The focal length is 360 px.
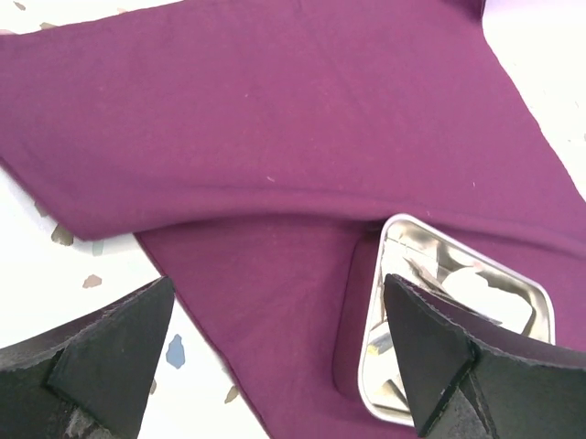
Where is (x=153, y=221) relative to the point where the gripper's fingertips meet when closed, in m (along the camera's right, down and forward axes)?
(-0.089, -0.025, 0.088)

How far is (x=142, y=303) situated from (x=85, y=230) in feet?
0.447

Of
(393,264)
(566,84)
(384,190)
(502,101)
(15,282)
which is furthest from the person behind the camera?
(566,84)

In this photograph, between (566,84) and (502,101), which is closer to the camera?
(502,101)

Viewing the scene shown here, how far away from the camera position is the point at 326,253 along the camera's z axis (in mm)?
308

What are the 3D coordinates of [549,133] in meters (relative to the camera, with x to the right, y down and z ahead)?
(0.402, -0.142, 0.566)

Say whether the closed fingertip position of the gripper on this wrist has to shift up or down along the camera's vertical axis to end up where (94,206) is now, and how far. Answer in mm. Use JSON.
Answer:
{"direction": "up", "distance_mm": 35}

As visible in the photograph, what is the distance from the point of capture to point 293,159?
31.5cm

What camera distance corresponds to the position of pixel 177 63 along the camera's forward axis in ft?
0.935

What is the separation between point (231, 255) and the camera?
0.878ft

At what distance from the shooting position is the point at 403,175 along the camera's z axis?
376 millimetres

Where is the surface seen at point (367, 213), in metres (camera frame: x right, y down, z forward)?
(0.060, -0.008, 0.315)

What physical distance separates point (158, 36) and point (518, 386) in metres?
0.321

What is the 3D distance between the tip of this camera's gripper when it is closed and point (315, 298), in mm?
151

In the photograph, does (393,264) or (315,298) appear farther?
(393,264)

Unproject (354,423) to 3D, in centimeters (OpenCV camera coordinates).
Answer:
(4.4, 16.1, 28.2)

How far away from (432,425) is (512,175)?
470 mm

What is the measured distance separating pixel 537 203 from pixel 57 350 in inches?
22.25

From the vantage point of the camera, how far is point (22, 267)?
0.207m

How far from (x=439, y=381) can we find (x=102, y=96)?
271 millimetres

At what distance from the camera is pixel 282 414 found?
257 mm

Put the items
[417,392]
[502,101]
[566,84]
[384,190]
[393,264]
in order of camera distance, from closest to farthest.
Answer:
[417,392] → [393,264] → [384,190] → [502,101] → [566,84]

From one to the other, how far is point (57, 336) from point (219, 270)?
0.174m

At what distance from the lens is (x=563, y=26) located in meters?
0.530

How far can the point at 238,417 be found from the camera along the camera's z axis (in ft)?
0.798

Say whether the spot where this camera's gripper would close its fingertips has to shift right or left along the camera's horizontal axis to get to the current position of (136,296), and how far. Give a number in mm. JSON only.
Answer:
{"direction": "left", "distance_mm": 45}

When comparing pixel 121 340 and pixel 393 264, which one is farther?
pixel 393 264
